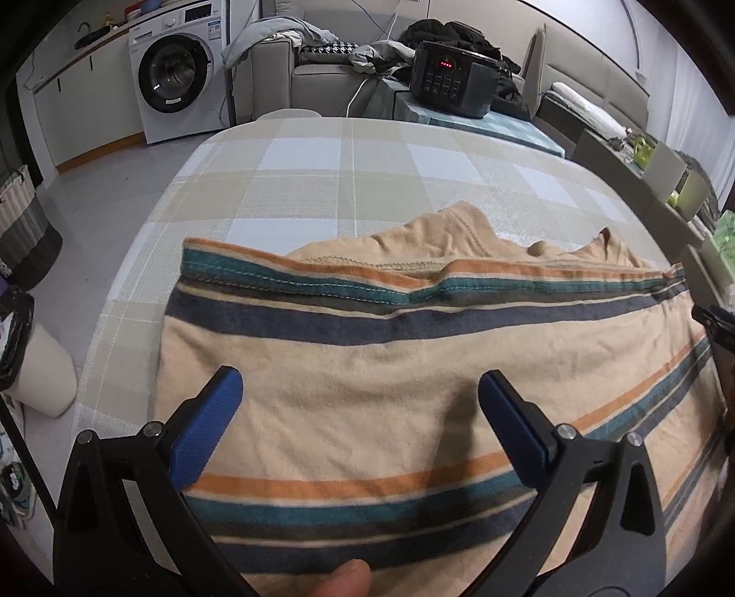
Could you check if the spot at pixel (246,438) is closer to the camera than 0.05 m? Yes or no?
no
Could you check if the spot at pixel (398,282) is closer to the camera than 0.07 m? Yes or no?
no
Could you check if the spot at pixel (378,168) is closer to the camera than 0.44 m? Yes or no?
yes
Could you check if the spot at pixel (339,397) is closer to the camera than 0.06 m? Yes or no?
no
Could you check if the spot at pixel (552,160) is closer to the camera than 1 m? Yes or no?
yes
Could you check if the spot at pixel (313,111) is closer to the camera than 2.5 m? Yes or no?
yes
